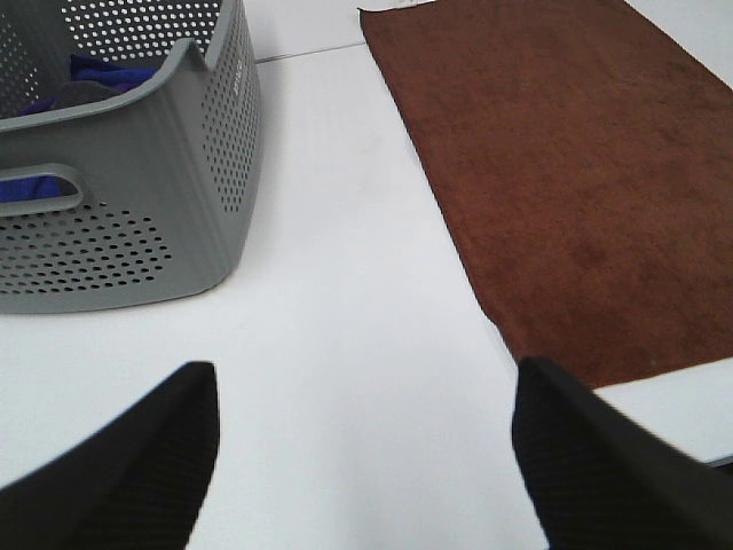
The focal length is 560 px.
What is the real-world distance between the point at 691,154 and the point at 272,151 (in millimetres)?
403

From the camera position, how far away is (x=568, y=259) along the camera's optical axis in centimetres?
46.1

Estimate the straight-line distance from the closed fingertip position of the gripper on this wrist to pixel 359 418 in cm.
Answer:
27.7

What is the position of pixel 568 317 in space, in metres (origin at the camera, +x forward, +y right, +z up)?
(0.424, 0.152, -0.051)

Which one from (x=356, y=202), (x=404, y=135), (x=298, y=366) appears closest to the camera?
(x=298, y=366)

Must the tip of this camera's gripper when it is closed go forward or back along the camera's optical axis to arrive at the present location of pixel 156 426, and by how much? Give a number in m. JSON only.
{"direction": "back", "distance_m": 0.032}

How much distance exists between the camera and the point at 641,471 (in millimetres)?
77

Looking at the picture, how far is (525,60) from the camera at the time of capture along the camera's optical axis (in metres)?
0.655

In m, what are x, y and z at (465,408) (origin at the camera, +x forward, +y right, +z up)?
(0.384, 0.068, -0.107)

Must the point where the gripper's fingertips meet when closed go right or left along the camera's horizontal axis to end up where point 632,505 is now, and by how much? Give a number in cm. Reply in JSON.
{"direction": "right", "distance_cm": 3.5}

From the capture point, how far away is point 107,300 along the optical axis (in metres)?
0.446

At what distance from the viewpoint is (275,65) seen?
69.2 centimetres

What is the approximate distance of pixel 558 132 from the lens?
0.565m

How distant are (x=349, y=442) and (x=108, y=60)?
0.543 metres

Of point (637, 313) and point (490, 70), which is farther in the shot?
point (490, 70)

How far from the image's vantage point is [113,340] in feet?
1.448

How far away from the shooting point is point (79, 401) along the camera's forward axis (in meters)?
0.409

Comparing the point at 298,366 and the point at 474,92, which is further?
the point at 474,92

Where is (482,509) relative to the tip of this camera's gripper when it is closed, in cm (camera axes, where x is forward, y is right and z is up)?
(22.1, 7.1, -12.4)

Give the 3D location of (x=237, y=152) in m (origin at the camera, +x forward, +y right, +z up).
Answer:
(0.481, -0.108, 0.082)

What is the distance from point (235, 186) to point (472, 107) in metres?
0.279

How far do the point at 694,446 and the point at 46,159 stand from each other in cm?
43.1

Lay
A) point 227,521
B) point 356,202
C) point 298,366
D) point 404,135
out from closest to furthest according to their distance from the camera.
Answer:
1. point 227,521
2. point 298,366
3. point 356,202
4. point 404,135

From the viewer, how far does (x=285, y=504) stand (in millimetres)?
352

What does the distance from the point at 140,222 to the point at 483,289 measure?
25.9cm

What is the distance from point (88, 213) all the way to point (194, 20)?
36.7 centimetres

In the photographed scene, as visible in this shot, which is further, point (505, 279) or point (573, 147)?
point (573, 147)
